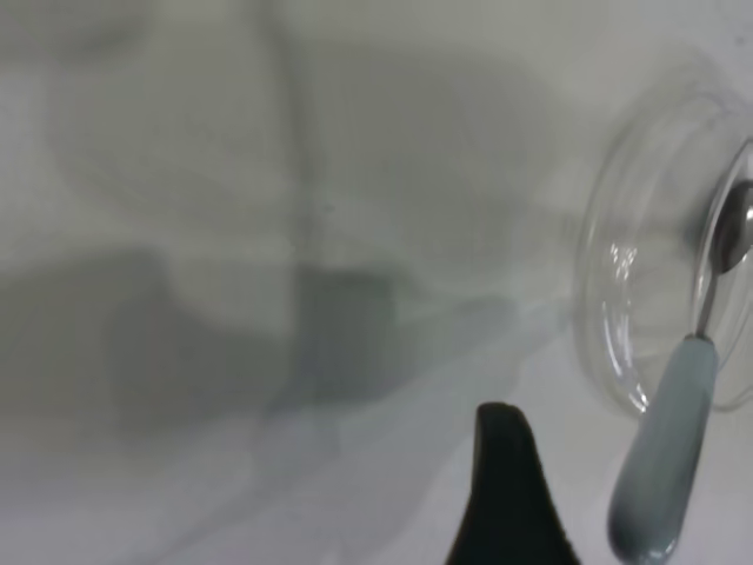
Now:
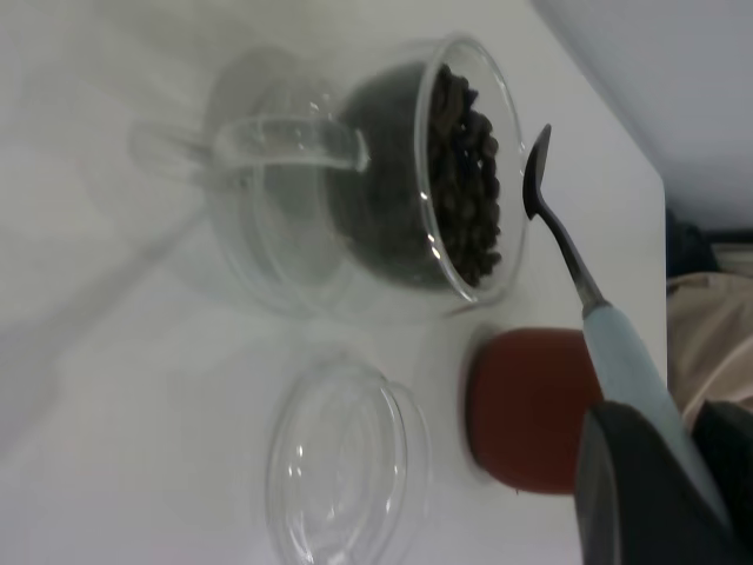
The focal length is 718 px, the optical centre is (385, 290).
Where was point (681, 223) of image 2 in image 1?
out of view
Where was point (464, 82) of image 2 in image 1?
out of view
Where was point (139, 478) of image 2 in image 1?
[479, 62]
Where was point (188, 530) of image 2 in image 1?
[522, 181]
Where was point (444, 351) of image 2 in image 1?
out of view
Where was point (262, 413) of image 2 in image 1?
[639, 62]
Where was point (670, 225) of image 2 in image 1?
out of view
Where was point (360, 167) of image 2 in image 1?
out of view
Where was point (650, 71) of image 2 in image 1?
out of view
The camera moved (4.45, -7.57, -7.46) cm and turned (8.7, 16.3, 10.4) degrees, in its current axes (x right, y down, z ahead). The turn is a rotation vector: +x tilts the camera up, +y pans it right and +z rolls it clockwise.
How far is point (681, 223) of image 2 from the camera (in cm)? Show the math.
Same point in image 1: out of view, so can't triangulate
Depth ≈ 106.8 cm
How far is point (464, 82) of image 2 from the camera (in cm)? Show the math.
Same point in image 1: out of view, so can't triangulate
Depth ≈ 24.4 cm
